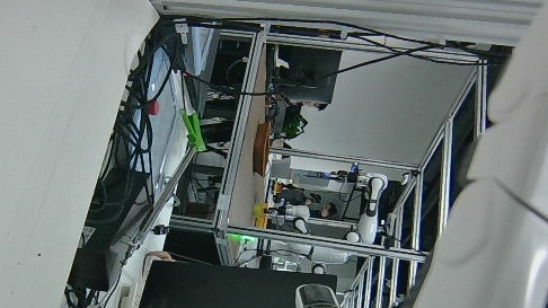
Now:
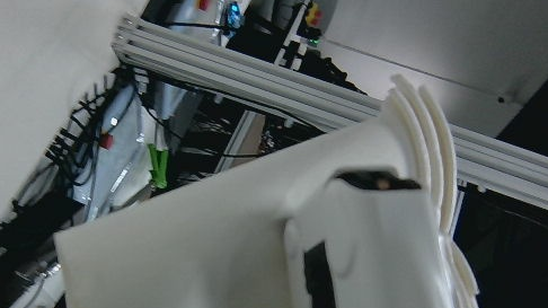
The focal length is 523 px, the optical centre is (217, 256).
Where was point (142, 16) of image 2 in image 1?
out of view
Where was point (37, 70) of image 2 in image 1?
[98, 33]
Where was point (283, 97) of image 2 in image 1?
[332, 5]
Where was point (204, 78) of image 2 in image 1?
[250, 6]
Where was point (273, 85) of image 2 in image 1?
out of view
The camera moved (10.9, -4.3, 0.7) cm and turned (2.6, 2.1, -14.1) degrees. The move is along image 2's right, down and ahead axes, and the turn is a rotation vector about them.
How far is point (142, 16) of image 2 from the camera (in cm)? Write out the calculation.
Match in image 1: out of view, so can't triangulate
Estimated depth ≈ 82.5 cm
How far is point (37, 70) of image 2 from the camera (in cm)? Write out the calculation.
Match in image 1: (98, 33)
Lens distortion: small
With the camera's turn undone = (98, 33) rotated by (-2.6, -2.1, 14.1) degrees = (135, 35)
Shift in x = 135 − 37 = 98 px
Pixels from centre = 135 − 217 = -82 px
Depth = (focal length × move right − pixels from centre × move ahead) / shift = (523 × 10.9 − (-82) × 0.7) / 98 = (5700.7 − (-57.4)) / 98 = 5758.1 / 98 = 58.8 cm
